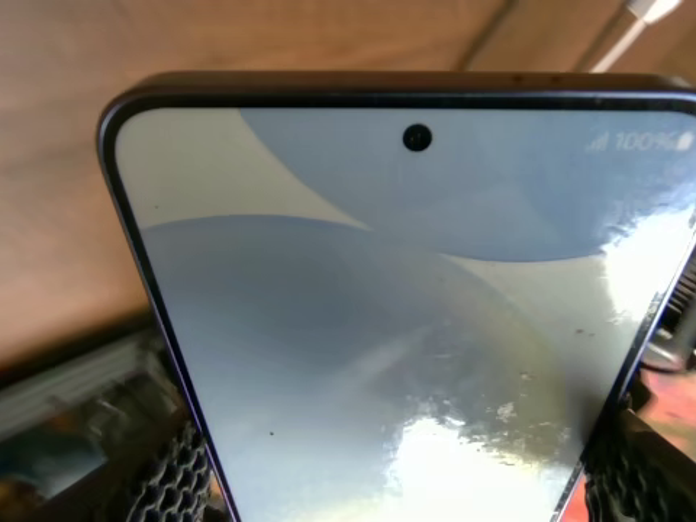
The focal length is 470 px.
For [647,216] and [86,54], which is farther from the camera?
[86,54]

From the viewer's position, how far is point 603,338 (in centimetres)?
7.3

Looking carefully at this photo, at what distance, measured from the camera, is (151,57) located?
192 millimetres

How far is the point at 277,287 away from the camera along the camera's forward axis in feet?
0.236

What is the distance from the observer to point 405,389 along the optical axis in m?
0.083

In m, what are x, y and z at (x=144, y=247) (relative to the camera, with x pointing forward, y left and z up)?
(0.069, 0.029, 0.002)

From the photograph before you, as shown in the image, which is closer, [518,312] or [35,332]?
[518,312]

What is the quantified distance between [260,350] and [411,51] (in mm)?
263

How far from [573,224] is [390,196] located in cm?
2.6

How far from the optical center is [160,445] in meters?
0.079

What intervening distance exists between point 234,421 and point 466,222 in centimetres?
5.9

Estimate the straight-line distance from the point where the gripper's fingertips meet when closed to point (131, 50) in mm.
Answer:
169

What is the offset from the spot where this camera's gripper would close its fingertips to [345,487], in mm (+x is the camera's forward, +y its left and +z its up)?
(7, 6, -16)

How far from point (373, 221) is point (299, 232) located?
0.034 ft

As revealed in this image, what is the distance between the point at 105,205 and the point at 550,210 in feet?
0.776

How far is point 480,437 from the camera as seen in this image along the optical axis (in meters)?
0.090

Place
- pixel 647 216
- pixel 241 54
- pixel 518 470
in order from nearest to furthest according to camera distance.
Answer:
pixel 647 216 → pixel 518 470 → pixel 241 54

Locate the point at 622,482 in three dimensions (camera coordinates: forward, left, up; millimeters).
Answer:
(72, -44, -36)

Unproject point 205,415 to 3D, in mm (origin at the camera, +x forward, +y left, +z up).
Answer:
(91, 27, -29)

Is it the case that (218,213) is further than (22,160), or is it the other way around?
(22,160)

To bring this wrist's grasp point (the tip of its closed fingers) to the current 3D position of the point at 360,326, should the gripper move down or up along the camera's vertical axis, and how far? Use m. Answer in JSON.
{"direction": "up", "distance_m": 0.023}

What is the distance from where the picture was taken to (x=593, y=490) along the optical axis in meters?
0.082

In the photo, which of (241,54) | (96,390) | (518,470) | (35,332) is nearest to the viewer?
(518,470)

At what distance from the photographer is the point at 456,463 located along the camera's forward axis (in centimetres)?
9.5

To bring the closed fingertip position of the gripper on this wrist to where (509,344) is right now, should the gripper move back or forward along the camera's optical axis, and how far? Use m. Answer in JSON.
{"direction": "back", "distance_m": 0.019}

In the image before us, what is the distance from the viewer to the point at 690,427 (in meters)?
0.887
